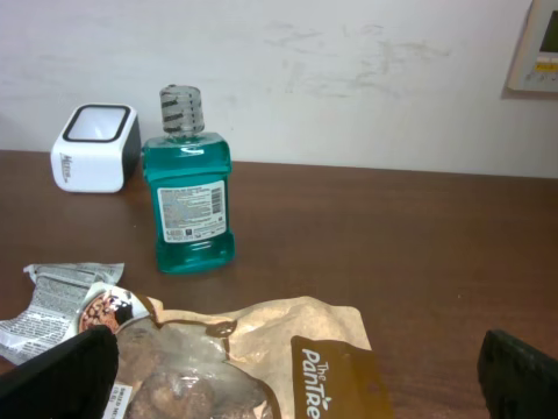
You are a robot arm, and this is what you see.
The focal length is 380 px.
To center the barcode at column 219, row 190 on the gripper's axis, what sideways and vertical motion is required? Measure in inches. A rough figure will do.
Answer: left by 3 in, down by 2 in
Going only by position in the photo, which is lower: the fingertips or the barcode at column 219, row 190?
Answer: the fingertips
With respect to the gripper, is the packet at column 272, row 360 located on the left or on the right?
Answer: left
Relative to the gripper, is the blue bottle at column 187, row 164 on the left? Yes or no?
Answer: yes
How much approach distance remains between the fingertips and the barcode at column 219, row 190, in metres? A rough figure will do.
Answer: 0.25 m
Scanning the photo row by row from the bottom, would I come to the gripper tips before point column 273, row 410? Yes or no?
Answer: no
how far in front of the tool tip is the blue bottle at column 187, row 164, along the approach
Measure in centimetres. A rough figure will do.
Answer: 23 cm
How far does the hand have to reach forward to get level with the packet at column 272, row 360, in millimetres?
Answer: 113 mm
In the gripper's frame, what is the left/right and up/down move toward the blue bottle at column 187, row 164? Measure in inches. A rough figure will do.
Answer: left by 4 in, down by 1 in
